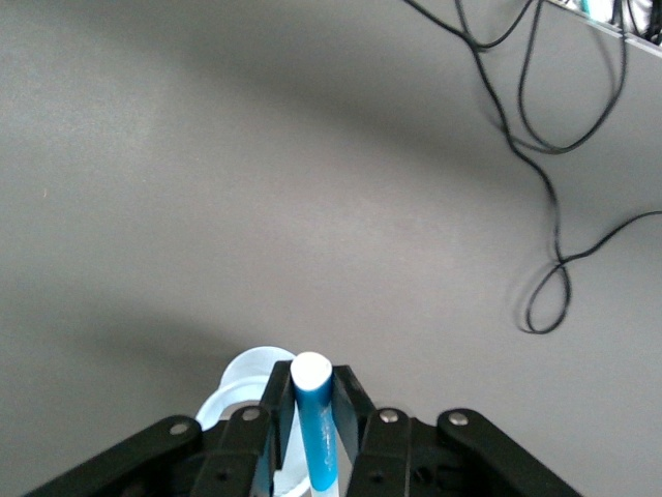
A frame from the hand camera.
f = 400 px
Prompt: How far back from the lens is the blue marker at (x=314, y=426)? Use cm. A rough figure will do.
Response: 15 cm

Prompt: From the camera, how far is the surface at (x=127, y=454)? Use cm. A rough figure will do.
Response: 10 cm

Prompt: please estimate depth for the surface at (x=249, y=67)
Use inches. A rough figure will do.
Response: 14 in

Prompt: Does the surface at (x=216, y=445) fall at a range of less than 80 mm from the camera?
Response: no

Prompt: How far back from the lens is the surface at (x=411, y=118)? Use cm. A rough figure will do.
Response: 38 cm

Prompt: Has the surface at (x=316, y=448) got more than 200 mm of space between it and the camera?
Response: no

